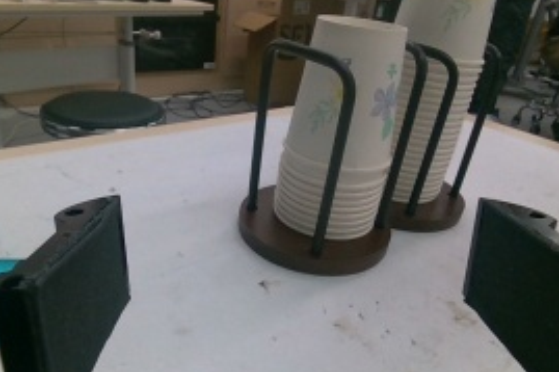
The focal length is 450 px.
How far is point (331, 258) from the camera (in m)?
0.28
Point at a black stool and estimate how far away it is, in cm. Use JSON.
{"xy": [86, 113], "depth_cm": 112.9}
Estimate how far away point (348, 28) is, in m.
0.24
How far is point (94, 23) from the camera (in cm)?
194.4
